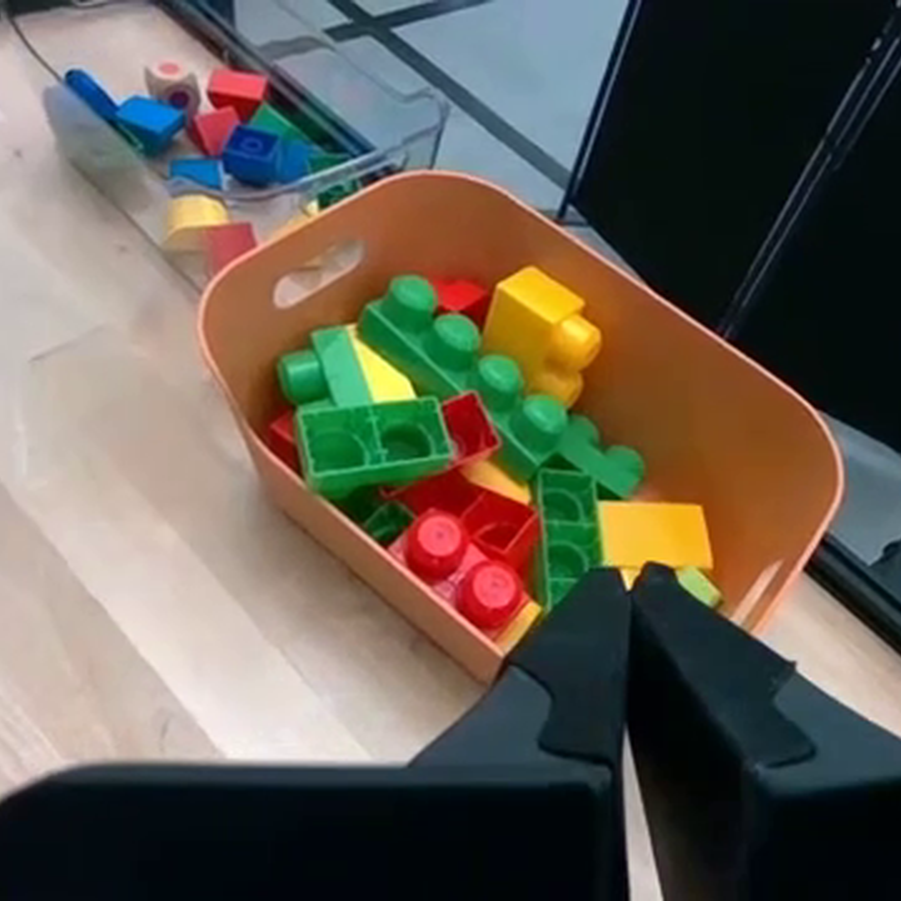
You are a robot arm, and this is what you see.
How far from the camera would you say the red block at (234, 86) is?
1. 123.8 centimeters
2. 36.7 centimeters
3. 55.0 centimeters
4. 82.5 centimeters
3

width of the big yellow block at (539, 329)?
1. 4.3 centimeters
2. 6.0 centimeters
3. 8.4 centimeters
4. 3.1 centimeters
2

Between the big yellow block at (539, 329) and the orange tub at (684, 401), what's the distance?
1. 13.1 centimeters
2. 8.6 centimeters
2

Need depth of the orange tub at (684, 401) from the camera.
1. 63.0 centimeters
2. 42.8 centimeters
2

